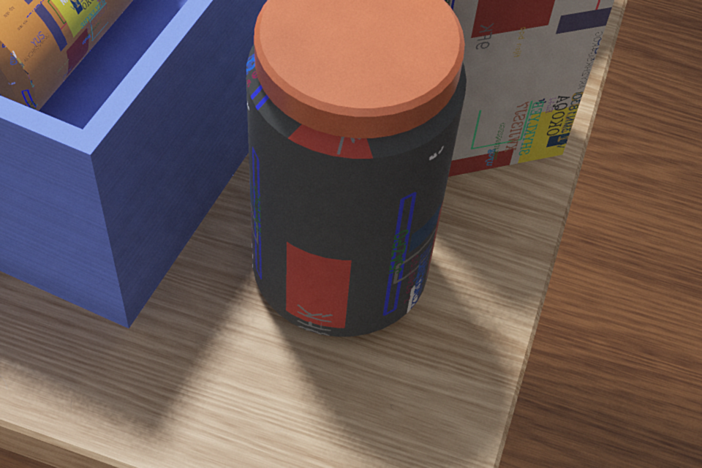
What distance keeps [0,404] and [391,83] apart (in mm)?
218

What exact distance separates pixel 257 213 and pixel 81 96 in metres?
0.160

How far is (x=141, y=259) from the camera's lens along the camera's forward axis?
18.12 inches

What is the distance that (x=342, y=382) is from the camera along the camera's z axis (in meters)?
0.468

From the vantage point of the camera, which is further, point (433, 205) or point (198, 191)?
point (198, 191)

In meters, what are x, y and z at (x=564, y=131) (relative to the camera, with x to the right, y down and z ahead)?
(0.104, -0.050, 0.531)

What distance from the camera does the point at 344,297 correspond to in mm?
447

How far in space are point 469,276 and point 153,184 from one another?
0.501 ft

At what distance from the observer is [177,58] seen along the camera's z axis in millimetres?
416

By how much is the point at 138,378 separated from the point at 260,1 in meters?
0.171

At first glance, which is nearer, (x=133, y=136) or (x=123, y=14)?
(x=133, y=136)

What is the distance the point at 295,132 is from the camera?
37.6cm

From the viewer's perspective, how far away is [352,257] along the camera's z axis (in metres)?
0.424

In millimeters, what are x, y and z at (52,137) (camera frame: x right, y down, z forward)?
(-105, -34, 383)

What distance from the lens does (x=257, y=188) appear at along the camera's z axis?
0.423m

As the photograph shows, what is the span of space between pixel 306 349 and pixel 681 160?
143.2 centimetres

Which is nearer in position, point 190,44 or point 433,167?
point 433,167

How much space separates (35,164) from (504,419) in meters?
0.217

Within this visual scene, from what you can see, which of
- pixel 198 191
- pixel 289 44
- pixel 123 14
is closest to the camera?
pixel 289 44

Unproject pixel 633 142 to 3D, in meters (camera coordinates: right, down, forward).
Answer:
(0.466, -0.150, 1.800)

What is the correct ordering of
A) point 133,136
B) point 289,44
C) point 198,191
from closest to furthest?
point 289,44, point 133,136, point 198,191

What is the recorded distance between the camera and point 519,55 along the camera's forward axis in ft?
1.558

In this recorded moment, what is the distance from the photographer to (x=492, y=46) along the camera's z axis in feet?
1.524
